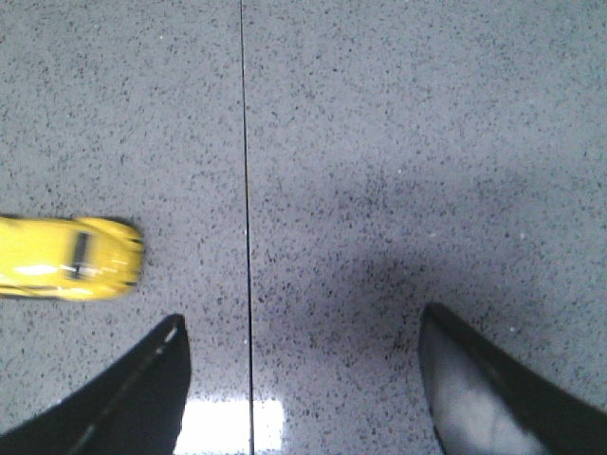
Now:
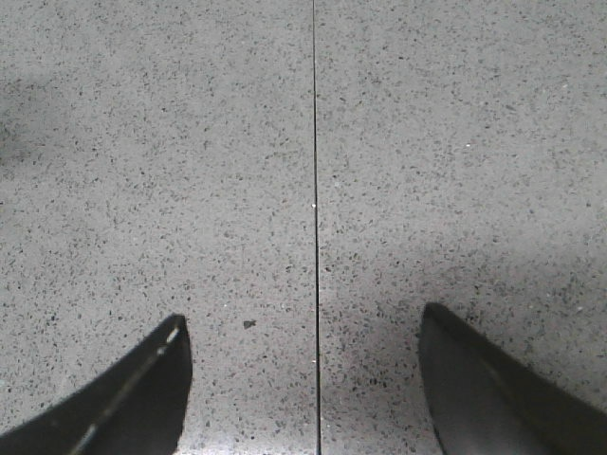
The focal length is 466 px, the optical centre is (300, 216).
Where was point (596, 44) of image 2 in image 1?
[524, 67]
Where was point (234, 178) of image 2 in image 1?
[158, 200]
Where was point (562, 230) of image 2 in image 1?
[483, 261]
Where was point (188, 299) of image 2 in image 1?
[110, 336]
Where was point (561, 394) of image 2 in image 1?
on the gripper
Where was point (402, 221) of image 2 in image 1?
[335, 250]
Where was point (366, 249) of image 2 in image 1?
[299, 280]
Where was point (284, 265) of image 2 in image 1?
[214, 298]
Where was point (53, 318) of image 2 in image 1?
out of view
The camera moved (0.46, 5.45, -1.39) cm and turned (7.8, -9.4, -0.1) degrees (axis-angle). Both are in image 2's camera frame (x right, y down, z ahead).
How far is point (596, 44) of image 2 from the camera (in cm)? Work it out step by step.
Same point in image 1: (524, 67)
Lens distortion: small
Corrected for the turn = (524, 67) rotated by (-7.8, 9.4, 0.1) degrees = (617, 124)
Disparity in y = 124 - 44 = 80 px
Pixels from centre = 124 - 216 = -92 px
Depth = (focal length · move down - pixels from centre · move ahead) / disparity = (466 · 5.45 - (-92) · (-1.39)) / 80 = (2539.7 - 127.88) / 80 = 2411.82 / 80 = 30.1 cm
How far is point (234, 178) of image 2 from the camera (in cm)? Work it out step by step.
Same point in image 1: (158, 200)
Lens distortion: small
Corrected for the turn = (158, 200) rotated by (-7.8, 9.4, 0.1) degrees = (238, 263)
Disparity in y = 263 - 178 = 85 px
Pixels from centre = 263 - 216 = 47 px
Depth = (focal length · move down - pixels from centre · move ahead) / disparity = (466 · 5.45 - 47 · (-1.39)) / 85 = (2539.7 - (-65.33)) / 85 = 2605.03 / 85 = 30.6 cm
